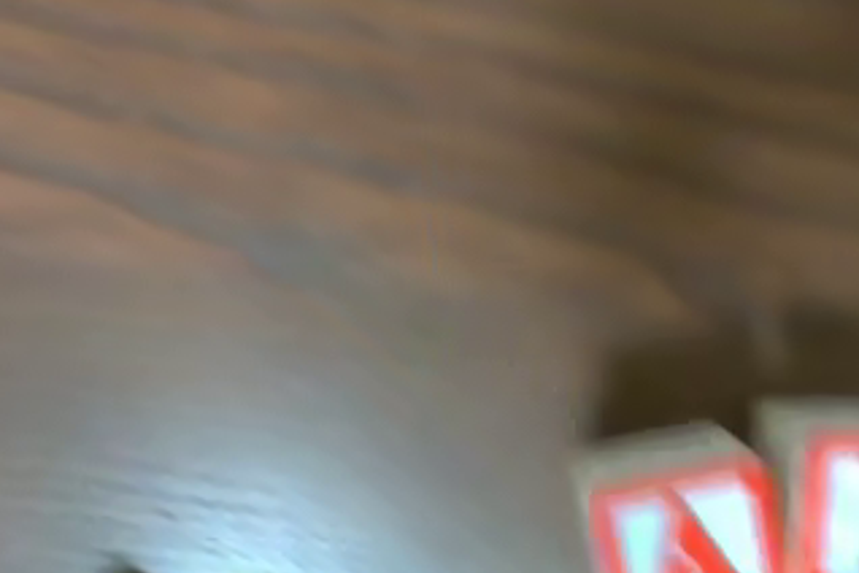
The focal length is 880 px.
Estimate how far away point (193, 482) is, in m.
0.18
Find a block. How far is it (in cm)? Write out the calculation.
Location: (679, 495)
Endpoints: (591, 560), (777, 523)
Size in pixels = √((777 - 591)² + (560 - 523)²) = 190 px
Physical size ≈ 3.1 cm
Distance = focal length × physical size / size in pixels = 880 × 3.1 / 190 = 14.4 cm
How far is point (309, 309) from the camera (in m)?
0.17
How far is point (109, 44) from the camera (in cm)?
16.7
